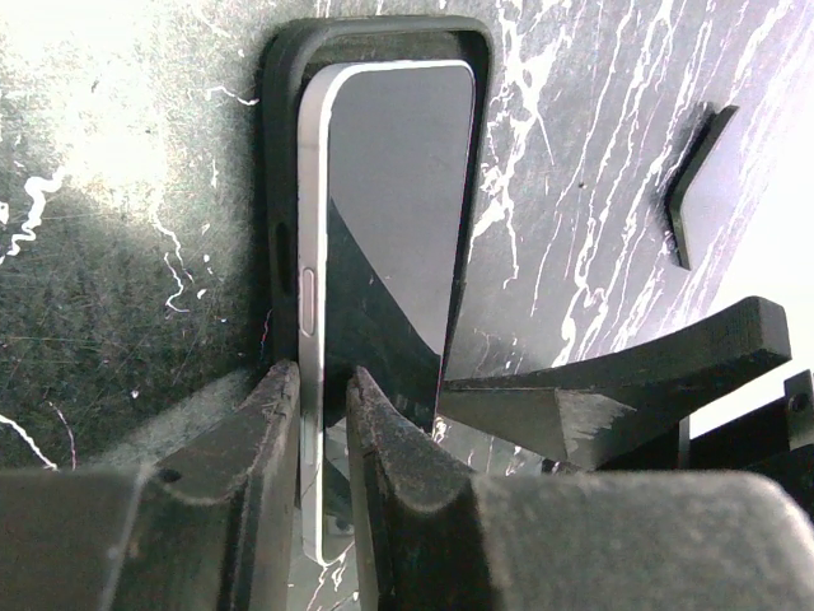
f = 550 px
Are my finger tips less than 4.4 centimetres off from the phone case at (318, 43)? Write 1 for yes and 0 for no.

0

